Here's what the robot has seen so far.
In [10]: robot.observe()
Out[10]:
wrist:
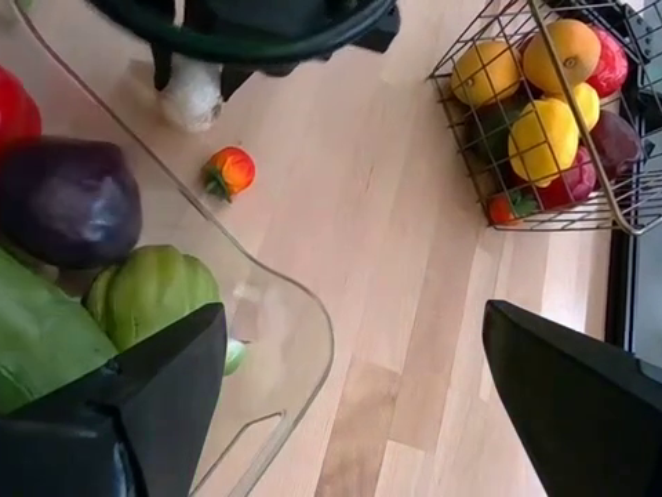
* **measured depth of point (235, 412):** 0.29m
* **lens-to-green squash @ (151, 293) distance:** 0.22m
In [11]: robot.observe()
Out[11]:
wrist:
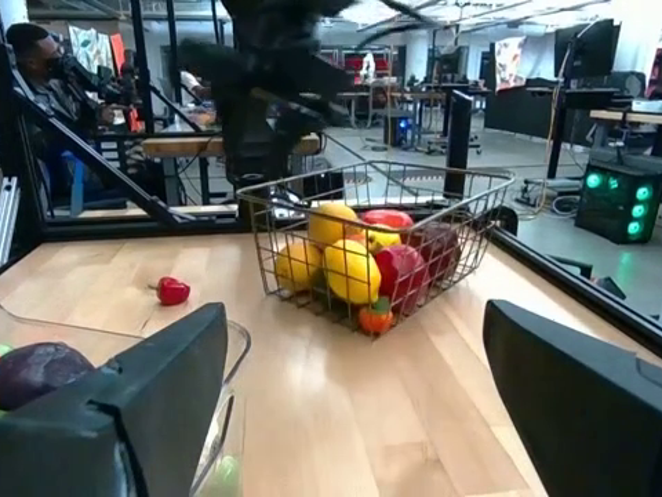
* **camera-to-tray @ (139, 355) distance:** 0.08m
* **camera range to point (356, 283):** 0.44m
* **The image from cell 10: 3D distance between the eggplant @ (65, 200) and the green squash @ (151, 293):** 0.06m
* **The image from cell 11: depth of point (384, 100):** 4.73m
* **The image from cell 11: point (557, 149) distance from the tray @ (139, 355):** 4.49m
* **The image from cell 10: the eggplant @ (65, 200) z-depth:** 0.18m
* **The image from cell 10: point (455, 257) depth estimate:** 0.41m
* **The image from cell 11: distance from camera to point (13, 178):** 0.63m
